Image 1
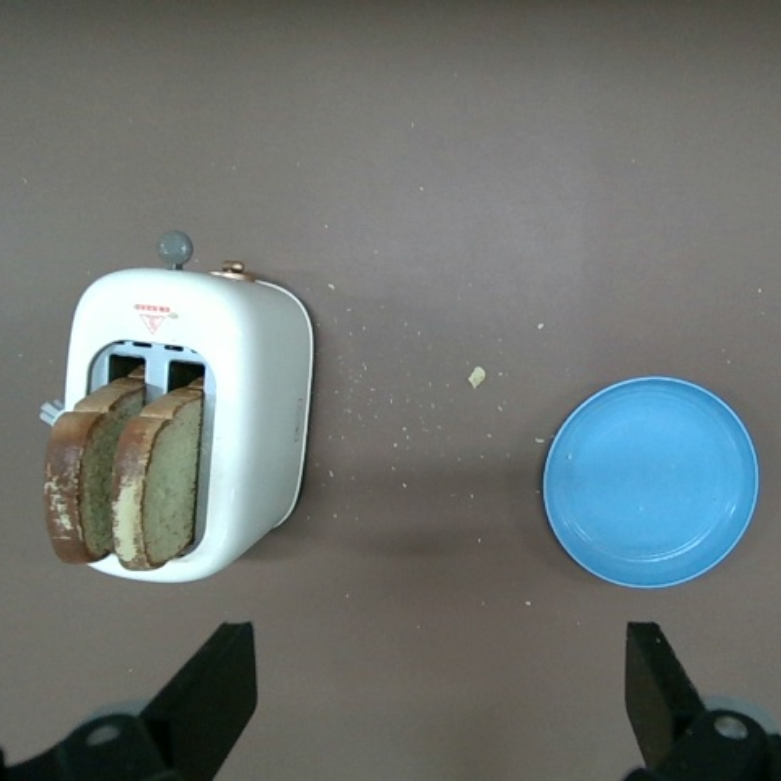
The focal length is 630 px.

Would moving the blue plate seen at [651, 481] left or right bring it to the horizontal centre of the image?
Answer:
left
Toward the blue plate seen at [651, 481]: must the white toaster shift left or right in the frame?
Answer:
right
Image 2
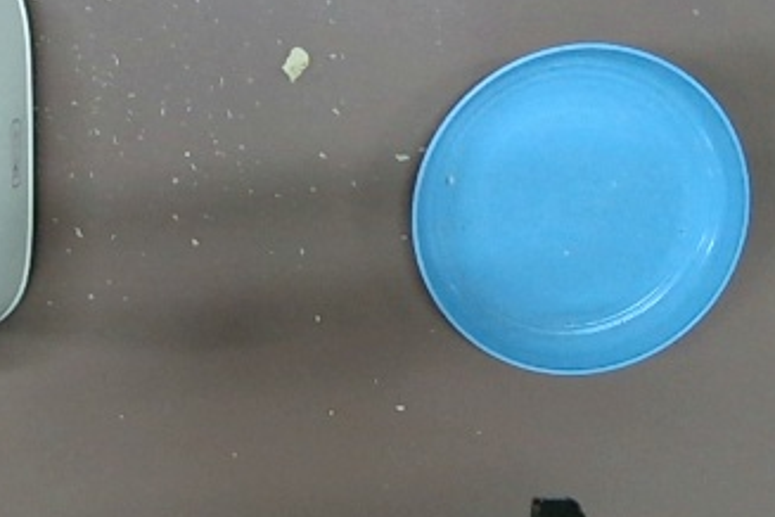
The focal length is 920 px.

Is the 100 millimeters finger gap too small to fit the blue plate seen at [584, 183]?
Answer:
Yes.
